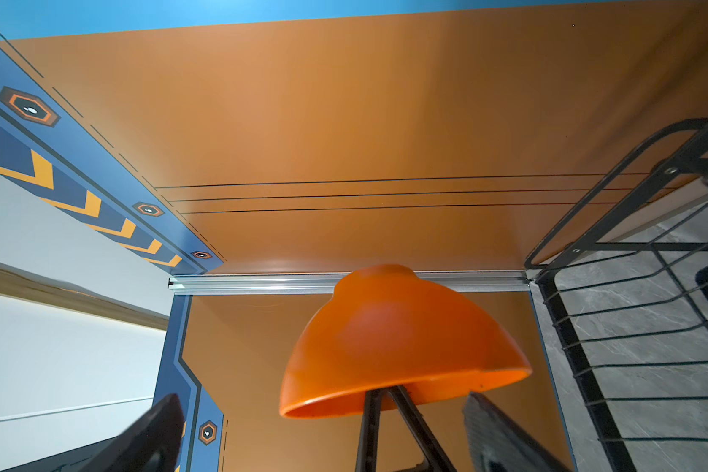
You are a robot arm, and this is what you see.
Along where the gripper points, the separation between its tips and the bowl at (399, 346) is 15 mm.
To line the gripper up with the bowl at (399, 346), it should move 30 mm to the right and 10 mm up.
